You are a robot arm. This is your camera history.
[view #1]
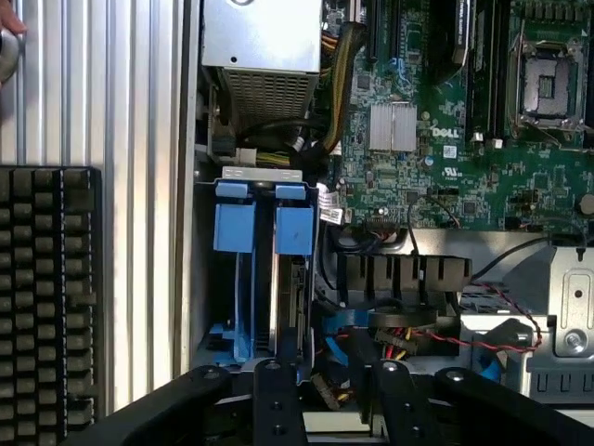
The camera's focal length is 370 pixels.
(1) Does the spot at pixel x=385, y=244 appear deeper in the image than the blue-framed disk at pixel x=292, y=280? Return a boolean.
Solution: True
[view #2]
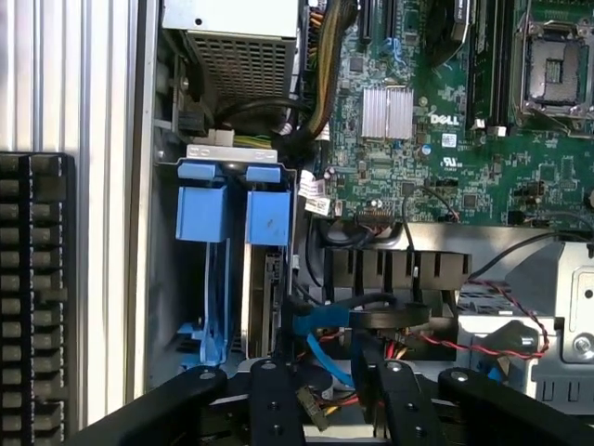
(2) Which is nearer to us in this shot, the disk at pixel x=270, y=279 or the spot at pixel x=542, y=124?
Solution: The disk at pixel x=270, y=279
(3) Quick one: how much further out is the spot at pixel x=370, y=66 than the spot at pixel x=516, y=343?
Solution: Roughly 12.5 cm
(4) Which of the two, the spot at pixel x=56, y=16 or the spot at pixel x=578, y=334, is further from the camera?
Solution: The spot at pixel x=56, y=16
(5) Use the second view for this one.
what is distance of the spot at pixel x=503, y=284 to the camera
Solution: Roughly 35.4 cm
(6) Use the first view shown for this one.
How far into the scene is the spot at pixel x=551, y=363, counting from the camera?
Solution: Roughly 28.1 cm
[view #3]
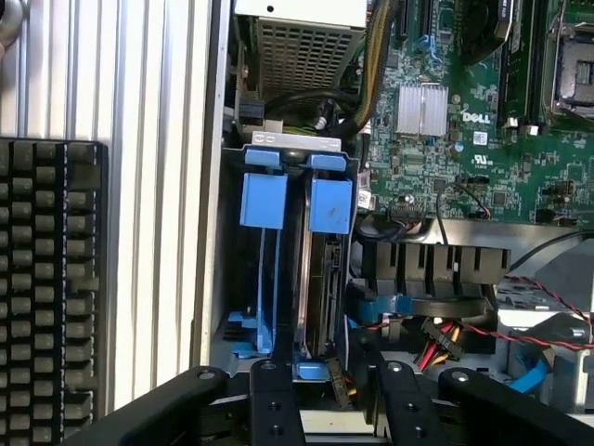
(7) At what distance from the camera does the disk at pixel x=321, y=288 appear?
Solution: Roughly 19.1 cm
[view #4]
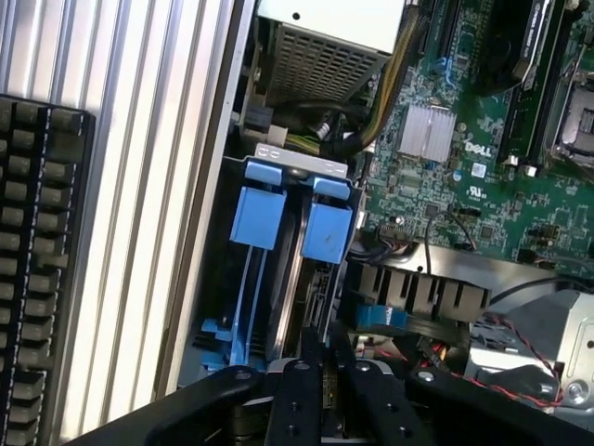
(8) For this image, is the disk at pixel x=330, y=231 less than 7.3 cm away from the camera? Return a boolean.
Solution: False
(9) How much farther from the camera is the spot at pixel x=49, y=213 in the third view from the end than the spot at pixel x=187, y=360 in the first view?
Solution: 10.4 cm
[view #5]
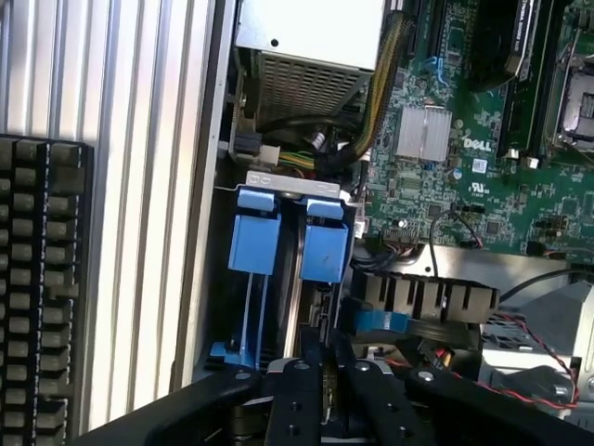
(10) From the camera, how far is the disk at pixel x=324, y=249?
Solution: Roughly 17.6 cm
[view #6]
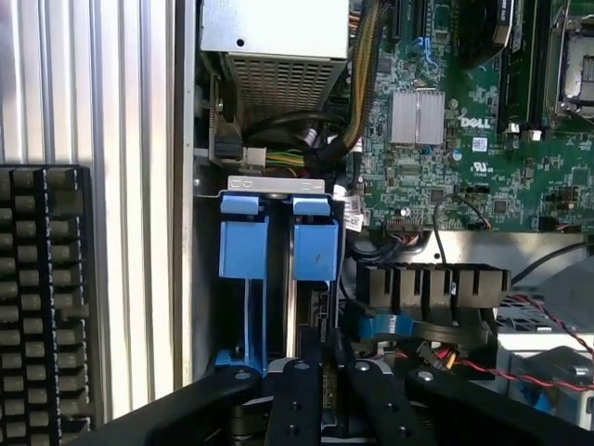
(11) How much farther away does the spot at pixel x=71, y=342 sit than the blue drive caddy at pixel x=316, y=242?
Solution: Roughly 12.1 cm
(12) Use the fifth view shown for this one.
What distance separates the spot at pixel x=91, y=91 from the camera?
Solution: Roughly 30.7 cm
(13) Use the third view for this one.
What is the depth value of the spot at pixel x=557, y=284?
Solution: Roughly 28.8 cm
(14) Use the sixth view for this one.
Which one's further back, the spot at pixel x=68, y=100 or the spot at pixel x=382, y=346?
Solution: The spot at pixel x=68, y=100
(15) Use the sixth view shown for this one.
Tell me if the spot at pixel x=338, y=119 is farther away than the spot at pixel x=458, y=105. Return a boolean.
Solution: False
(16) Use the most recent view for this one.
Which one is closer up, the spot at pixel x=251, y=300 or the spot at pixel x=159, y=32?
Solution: The spot at pixel x=251, y=300
